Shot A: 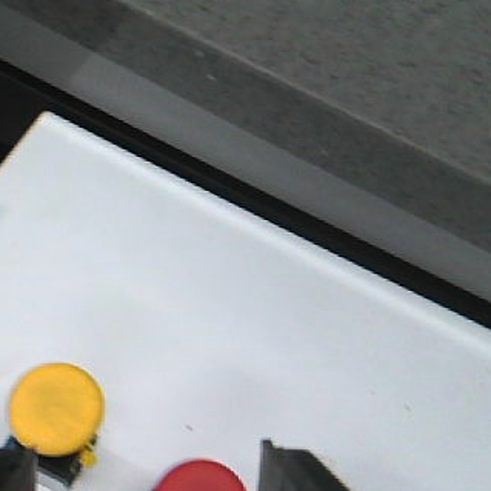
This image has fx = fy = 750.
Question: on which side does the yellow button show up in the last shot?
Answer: Left

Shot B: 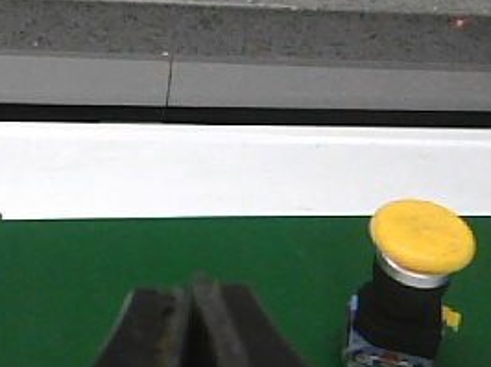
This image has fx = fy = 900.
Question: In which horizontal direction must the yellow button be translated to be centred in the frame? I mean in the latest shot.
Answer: Left

